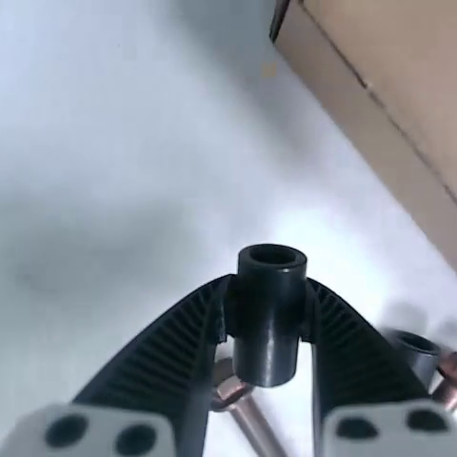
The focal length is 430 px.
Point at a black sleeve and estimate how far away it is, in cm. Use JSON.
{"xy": [271, 328], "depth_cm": 12.1}
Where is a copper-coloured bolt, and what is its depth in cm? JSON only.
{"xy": [241, 405], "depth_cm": 15.9}
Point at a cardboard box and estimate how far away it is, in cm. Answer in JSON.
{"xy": [369, 125], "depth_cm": 11.6}
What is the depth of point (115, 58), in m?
0.139
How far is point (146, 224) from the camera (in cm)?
14.9
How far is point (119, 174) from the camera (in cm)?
14.5
